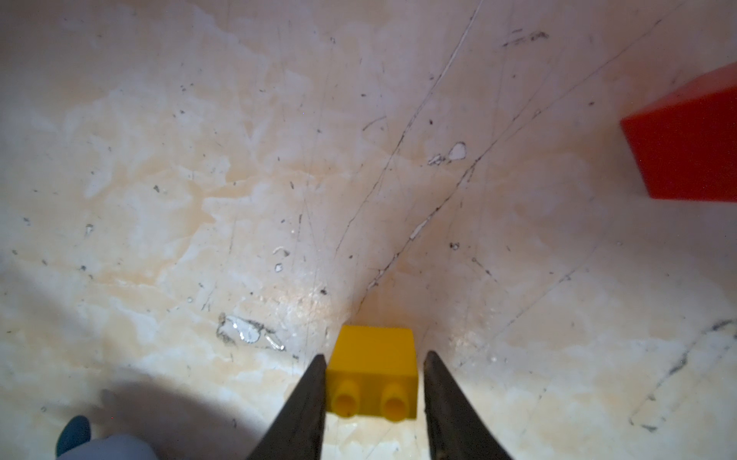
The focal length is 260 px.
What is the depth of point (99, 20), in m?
0.108
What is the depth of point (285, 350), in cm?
11.9
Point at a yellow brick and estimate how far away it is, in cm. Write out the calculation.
Location: (372, 368)
Edges: (326, 371), (417, 376)
Span in pixels = sqrt((417 - 326)^2 + (376 - 371)^2) = 91 px
Physical span ≈ 3.1 cm
Distance from the camera = focal length * physical span / span in pixels = 260 * 3.1 / 91 = 8.9 cm
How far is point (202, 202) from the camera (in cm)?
11.4
